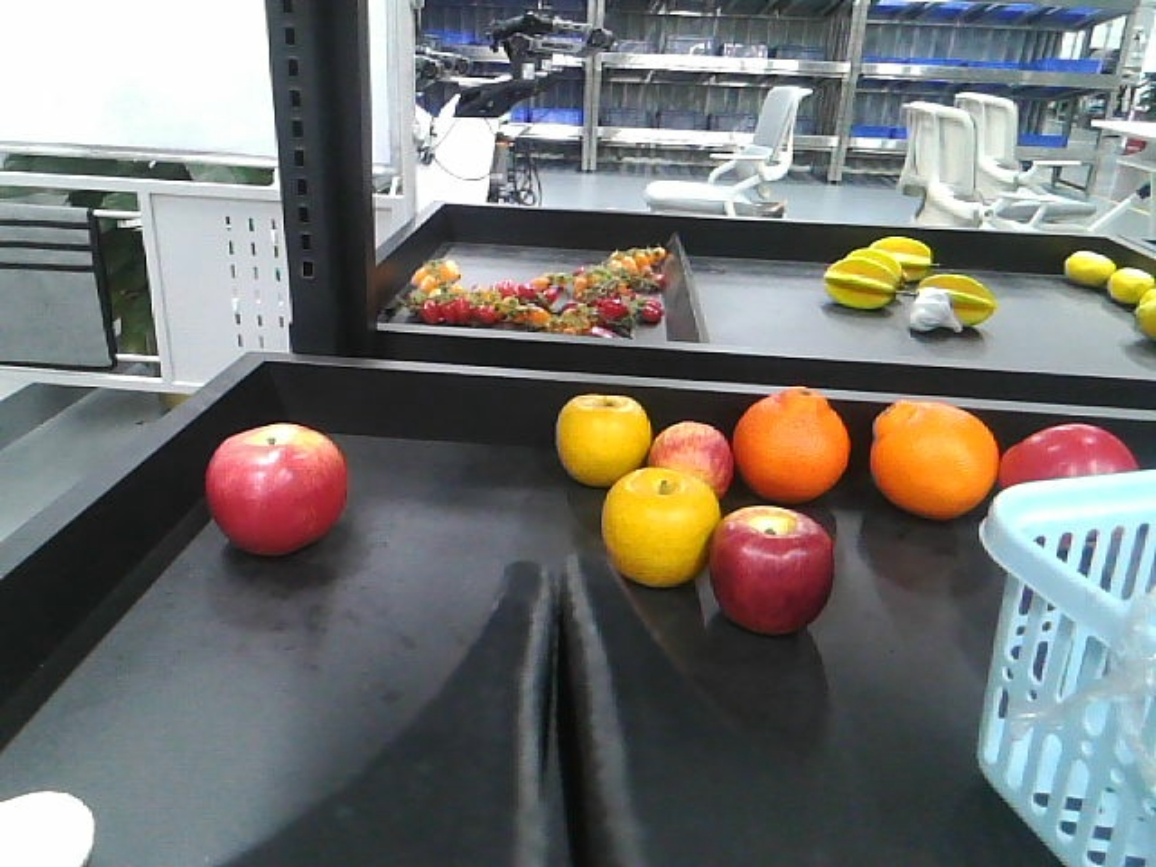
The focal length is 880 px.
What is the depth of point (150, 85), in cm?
150.9
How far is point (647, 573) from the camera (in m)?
0.608
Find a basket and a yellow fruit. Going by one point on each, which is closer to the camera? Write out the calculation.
Basket: at (1070, 727), depth: about 38.5 cm
Yellow fruit: at (604, 428), depth: about 73.4 cm
Depths: 38.5 < 73.4
Closer to the camera: basket
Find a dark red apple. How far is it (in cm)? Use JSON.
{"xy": [1066, 450], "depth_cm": 66.9}
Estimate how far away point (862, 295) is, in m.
1.271
